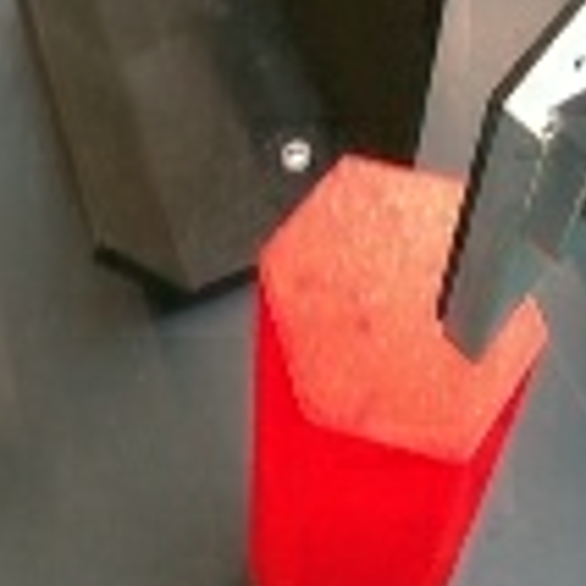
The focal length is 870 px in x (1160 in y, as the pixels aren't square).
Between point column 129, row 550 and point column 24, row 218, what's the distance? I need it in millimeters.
97

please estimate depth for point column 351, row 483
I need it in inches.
5.9

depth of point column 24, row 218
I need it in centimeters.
28.3

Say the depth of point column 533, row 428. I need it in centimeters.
26.0

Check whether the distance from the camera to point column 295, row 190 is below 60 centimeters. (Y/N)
Y.

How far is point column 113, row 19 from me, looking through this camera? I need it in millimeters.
319

